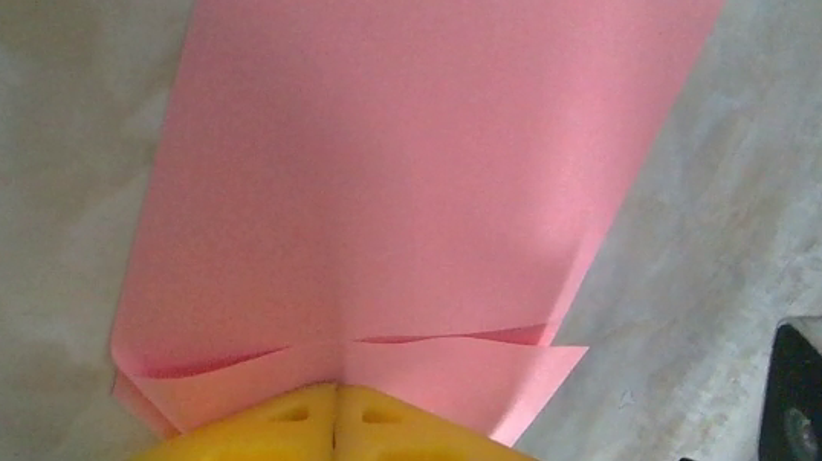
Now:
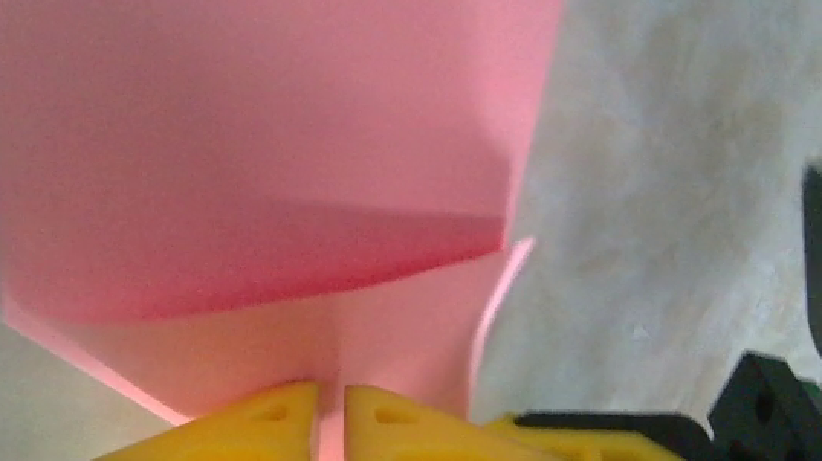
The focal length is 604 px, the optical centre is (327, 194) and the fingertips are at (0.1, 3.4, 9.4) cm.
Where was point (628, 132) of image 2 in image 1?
[672, 215]
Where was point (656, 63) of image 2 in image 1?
[710, 155]
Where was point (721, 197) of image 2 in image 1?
[719, 281]
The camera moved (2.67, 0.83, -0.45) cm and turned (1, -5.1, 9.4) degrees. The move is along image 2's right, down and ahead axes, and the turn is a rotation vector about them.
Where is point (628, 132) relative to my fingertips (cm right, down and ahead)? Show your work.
Same point in image 1: (672, 215)
Lens distortion: small
Without the rotation = (672, 215) rotated by (-1, 5.1, -9.4) degrees = (747, 163)
Shift in x = 747 - 628 = 119 px
Pixels from centre = 747 - 327 = 420 px
Depth = (focal length * move right - pixels from centre * move ahead) / shift = (604 * 2.67 - 420 * (-0.45)) / 119 = (1612.68 - (-189)) / 119 = 1801.68 / 119 = 15.1 cm
Right of the camera = (x - centre x) * depth / focal length = (628 - 327) * 15.1 / 604 = 7.5 cm
Down from the camera = (y - centre y) * depth / focal length = (132 - 194) * 15.1 / 604 = -1.5 cm
From the fingertips = (right, down, depth) - fingertips = (7.5, -1.5, 15.1) - (0.1, 3.4, 9.4) = (7.4, -4.9, 5.7) cm
Between the fingers? no
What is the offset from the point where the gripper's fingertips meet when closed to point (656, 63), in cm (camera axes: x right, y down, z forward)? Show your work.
Same point in image 1: (710, 155)
Lens distortion: small
Without the rotation = (710, 155) rotated by (-1, 5.1, -9.4) degrees = (777, 93)
Shift in x = 777 - 656 = 121 px
Pixels from centre = 777 - 327 = 450 px
Depth = (focal length * move right - pixels from centre * move ahead) / shift = (604 * 2.67 - 450 * (-0.45)) / 121 = (1612.68 - (-202.5)) / 121 = 1815.18 / 121 = 15.0 cm
Right of the camera = (x - centre x) * depth / focal length = (656 - 327) * 15.0 / 604 = 8.2 cm
Down from the camera = (y - centre y) * depth / focal length = (63 - 194) * 15.0 / 604 = -3.3 cm
From the fingertips = (right, down, depth) - fingertips = (8.2, -3.3, 15.0) - (0.1, 3.4, 9.4) = (8.1, -6.7, 5.6) cm
Between the fingers? no
